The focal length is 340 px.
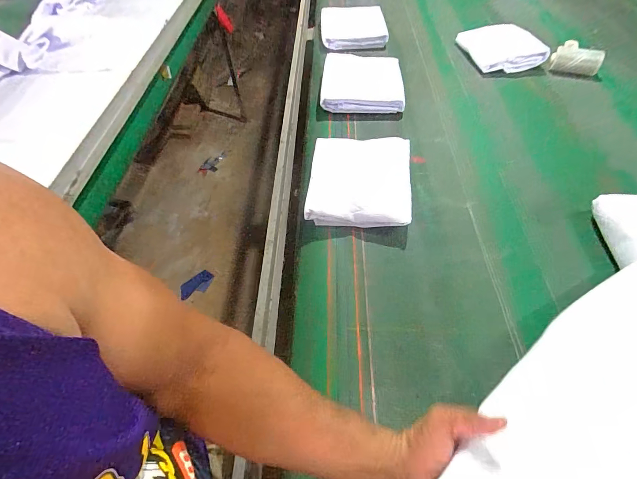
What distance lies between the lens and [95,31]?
1.224m

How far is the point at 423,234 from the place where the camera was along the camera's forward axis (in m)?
0.626

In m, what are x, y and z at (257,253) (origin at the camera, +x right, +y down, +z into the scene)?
(-0.319, 0.073, 1.768)

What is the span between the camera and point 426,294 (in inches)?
21.99

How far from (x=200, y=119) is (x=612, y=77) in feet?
6.749

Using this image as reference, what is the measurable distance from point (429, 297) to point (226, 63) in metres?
2.455

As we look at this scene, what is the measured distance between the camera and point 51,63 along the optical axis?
3.492 ft

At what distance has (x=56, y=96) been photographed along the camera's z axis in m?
1.097

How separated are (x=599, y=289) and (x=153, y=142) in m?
2.444

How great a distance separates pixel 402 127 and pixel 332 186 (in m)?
0.328

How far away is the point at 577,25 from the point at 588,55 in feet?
1.602

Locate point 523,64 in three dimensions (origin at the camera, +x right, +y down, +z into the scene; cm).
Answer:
(56.8, -48.3, 93.2)

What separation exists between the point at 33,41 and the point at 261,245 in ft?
3.835

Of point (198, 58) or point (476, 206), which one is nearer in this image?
point (476, 206)

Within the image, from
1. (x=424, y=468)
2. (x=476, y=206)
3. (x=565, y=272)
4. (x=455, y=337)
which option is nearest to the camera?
(x=424, y=468)

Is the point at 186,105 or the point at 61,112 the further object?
the point at 186,105

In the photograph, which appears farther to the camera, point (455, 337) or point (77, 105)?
point (77, 105)

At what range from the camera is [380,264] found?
0.596 metres

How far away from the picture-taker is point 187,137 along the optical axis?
2.261 m

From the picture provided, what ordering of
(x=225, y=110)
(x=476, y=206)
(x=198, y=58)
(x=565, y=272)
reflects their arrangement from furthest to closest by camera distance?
(x=225, y=110) → (x=198, y=58) → (x=476, y=206) → (x=565, y=272)

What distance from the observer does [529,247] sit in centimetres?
61.1

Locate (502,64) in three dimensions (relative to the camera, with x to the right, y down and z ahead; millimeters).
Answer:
(510, -483, 931)

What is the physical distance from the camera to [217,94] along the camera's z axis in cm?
247.9
